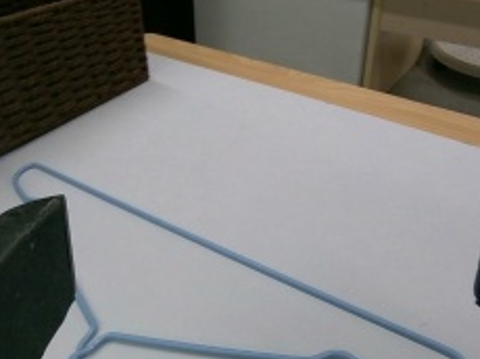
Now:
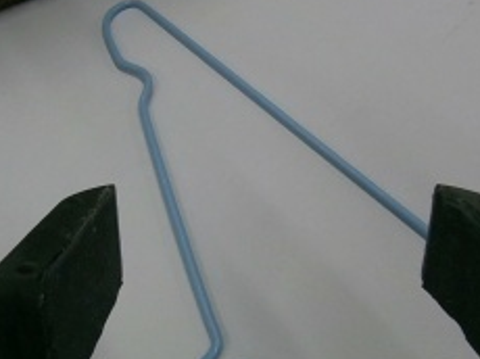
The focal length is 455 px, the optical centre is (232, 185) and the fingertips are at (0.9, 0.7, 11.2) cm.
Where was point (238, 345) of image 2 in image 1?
[108, 323]
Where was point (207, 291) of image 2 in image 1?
[87, 302]
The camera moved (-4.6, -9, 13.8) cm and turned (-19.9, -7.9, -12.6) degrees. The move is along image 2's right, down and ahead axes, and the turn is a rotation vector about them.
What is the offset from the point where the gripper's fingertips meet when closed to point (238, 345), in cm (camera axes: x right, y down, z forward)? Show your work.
Same point in image 1: (108, 323)
Lens distortion: small
With the camera's turn undone = (108, 323) rotated by (19.9, 7.9, 12.6) degrees = (168, 139)
Shift in y = 139 - 345 = -206 px
Pixels from centre = 139 - 185 = -46 px
Depth = (focal length · move down - pixels from centre · move ahead) / shift = (455 · (-9) - (-46) · 13.8) / (-206) = (-4095 - (-634.8)) / (-206) = -3460.2 / (-206) = 16.8 cm
Right of the camera = (x - centre x) · depth / focal length = (238 - 232) · 16.8 / 455 = 0.2 cm
Down from the camera = (y - centre y) · depth / focal length = (345 - 185) · 16.8 / 455 = 5.9 cm
From the fingertips = (right, down, depth) - fingertips = (0.2, 5.9, 16.8) - (0.9, 0.7, 11.2) = (-0.7, 5.2, 5.6) cm
If I closed now, would that point be between the fingertips? no
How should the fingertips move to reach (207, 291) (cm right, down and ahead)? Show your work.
Same point in image 1: (87, 302)
Lens distortion: small
With the camera's turn undone = (87, 302) rotated by (19.9, 7.9, 12.6) degrees = (152, 115)
Shift in y = 115 - 291 = -176 px
Pixels from centre = 115 - 185 = -70 px
Depth = (focal length · move down - pixels from centre · move ahead) / shift = (455 · (-9) - (-70) · 13.8) / (-176) = (-4095 - (-966)) / (-176) = -3129 / (-176) = 17.8 cm
Right of the camera = (x - centre x) · depth / focal length = (207 - 232) · 17.8 / 455 = -1.0 cm
Down from the camera = (y - centre y) · depth / focal length = (291 - 185) · 17.8 / 455 = 4.1 cm
From the fingertips = (right, down, depth) - fingertips = (-1.0, 4.1, 17.8) - (0.9, 0.7, 11.2) = (-1.9, 3.4, 6.6) cm
If I closed now, would that point be between the fingertips? no
